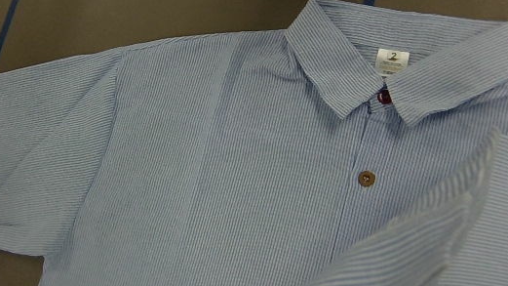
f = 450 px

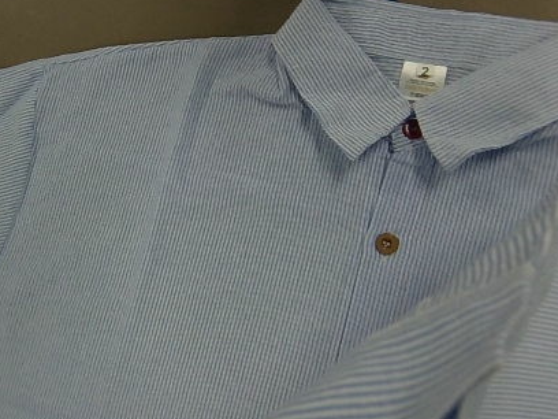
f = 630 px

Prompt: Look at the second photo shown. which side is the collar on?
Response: right

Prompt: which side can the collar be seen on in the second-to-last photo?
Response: right

